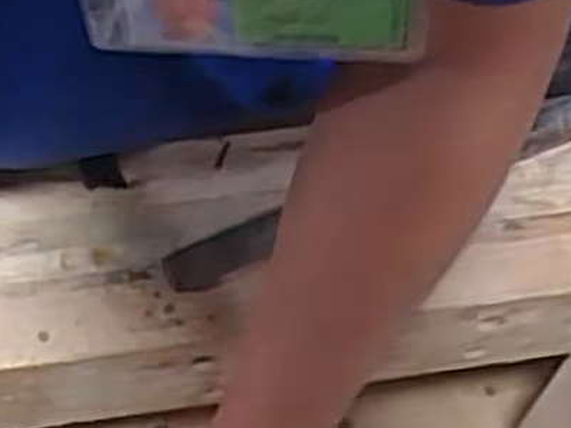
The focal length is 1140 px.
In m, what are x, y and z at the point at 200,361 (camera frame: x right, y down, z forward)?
(-0.046, 0.079, 0.608)

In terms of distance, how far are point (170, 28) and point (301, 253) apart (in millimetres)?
164

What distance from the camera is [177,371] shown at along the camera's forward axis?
2.012 ft

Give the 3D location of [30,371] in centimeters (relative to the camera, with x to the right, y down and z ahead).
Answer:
(-13.2, 8.2, 58.4)

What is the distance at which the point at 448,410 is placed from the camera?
3.208ft

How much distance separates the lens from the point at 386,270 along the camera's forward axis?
468 mm

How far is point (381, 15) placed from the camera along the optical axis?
327mm

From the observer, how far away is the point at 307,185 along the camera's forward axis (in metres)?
0.483

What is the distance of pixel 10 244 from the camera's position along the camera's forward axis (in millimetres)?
611

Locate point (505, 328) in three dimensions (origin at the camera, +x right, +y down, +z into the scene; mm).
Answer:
(120, 63, 636)

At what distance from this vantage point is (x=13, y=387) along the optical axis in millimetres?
594

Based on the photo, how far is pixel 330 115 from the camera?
47.7 cm

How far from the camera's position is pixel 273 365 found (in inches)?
19.22
